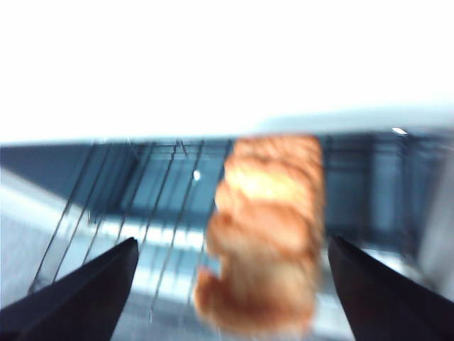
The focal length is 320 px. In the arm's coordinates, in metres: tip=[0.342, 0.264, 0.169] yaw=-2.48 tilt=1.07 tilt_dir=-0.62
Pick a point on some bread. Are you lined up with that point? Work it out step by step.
Bread: at (266, 234)
Spot straight below the gripper: (254, 261)
Error right in the picture ≈ 0.006 m
Error up in the picture ≈ 0.011 m
Picture right, in the arm's axes = (cos(yaw), sin(yaw)) = (cos(-2.48), sin(-2.48)) = (-0.789, -0.614)
Picture up, in the arm's axes = (-sin(yaw), cos(yaw)) = (0.614, -0.789)
Move = error right · picture right + error up · picture up = 0.006 · (-0.789, -0.614) + 0.011 · (0.614, -0.789) = (0.002, -0.012) m
Target = tip + move = (0.342, 0.264) + (0.002, -0.012) = (0.344, 0.252) m
Distance to move = √(0.002² + (-0.012)²) = 0.012 m
Lined up (within 0.02 m)? 0.012 < 0.02, so yes
